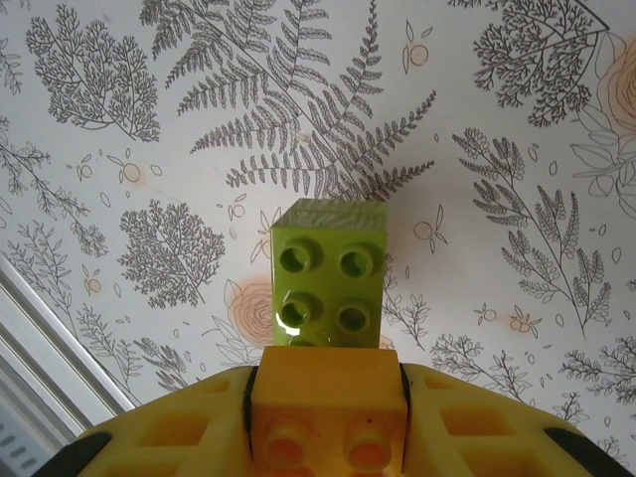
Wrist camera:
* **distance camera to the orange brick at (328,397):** 80 mm
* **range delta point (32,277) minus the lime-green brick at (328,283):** 118 mm
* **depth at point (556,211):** 163 mm
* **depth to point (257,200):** 185 mm
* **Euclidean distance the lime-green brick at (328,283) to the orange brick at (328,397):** 33 mm
